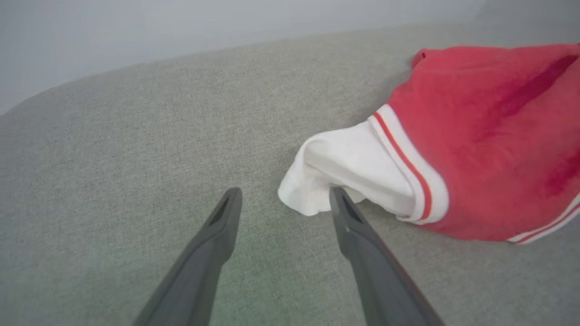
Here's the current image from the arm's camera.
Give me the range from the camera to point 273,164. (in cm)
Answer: Maybe 18.5 cm.
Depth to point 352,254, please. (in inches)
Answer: 3.0 in.
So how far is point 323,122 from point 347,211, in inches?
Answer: Estimated: 5.2 in.
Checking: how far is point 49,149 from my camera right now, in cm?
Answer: The camera is 19.7 cm from point 49,149.
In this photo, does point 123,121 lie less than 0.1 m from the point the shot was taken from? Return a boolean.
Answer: False
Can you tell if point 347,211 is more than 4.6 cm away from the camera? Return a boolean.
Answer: True
